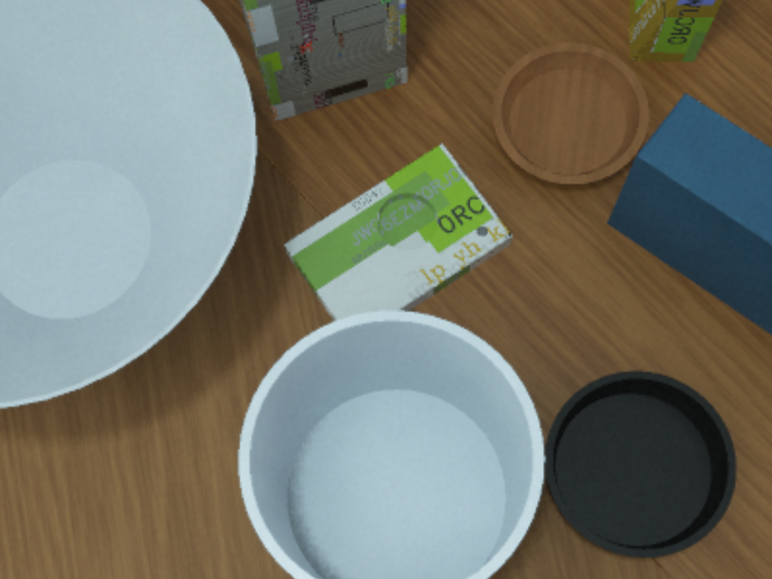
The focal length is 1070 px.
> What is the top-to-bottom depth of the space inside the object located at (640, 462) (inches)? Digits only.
0.5
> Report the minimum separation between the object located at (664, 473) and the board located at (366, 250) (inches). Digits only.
2.6
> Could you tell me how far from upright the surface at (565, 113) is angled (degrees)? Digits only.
90
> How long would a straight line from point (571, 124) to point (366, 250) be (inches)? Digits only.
3.9
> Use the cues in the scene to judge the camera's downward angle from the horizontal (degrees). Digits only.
71
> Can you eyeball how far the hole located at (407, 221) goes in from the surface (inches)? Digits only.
0.2
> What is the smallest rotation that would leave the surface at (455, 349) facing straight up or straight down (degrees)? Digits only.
89
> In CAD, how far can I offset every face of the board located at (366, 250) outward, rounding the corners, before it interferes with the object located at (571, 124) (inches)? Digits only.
0.7
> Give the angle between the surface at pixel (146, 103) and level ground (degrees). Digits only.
53
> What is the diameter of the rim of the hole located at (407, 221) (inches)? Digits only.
1.0
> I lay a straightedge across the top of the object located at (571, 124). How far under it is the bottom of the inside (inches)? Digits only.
0.3
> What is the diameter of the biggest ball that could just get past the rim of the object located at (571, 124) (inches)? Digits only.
2.2
